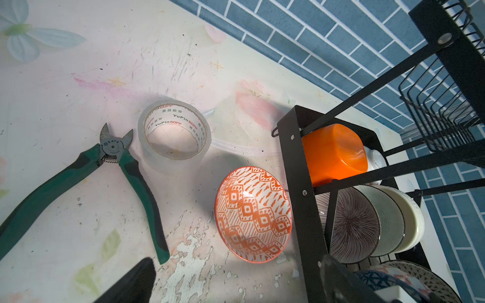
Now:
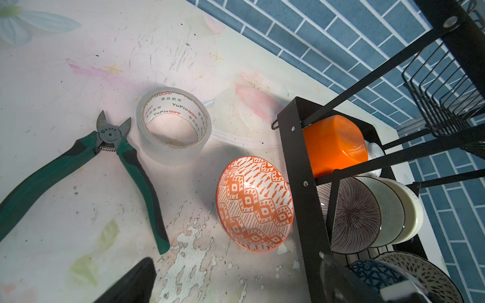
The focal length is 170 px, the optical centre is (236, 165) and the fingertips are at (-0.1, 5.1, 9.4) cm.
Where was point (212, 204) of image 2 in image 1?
[211, 213]
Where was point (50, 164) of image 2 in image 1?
[56, 177]
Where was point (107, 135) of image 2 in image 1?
[110, 147]
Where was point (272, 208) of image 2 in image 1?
[271, 217]
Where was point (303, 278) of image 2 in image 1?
[302, 287]
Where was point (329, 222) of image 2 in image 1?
[327, 231]
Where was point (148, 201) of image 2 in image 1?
[148, 211]
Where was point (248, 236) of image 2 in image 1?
[247, 246]
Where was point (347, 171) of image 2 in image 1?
[345, 182]
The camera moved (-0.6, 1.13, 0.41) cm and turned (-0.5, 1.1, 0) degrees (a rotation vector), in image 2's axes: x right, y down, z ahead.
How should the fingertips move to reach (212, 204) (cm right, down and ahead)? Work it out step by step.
In image 1: (211, 213)
Lens distortion: small
Corrected for the turn = (211, 213) rotated by (0.5, -1.1, 0) degrees = (208, 212)
Parallax in y = 212 − 204 = 8 px, too small to triangulate
Depth by eye ≈ 25.3 cm
Right of the camera ≈ -3.6 cm
Down from the camera ≈ 5.4 cm
Offset = (right, down, depth) − fingertips = (-3.6, 5.4, 25.3) − (-0.1, 5.1, 9.4) = (-3.5, 0.3, 15.9) cm
Would the fingertips close on that exact spot? no
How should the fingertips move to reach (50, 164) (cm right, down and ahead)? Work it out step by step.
In image 1: (56, 177)
Lens distortion: small, but non-square pixels can throw off triangulation
Depth by eye ≈ 17.4 cm
Right of the camera = (x − centre x) × depth ÷ focal length = (50 − 236) × 17.4 ÷ 170 = -19.0 cm
Down from the camera = (y − centre y) × depth ÷ focal length = (164 − 165) × 17.4 ÷ 170 = -0.1 cm
Offset = (right, down, depth) − fingertips = (-19.0, -0.1, 17.4) − (-0.1, 5.1, 9.4) = (-18.9, -5.2, 8.0) cm
Would the fingertips close on that exact spot? no
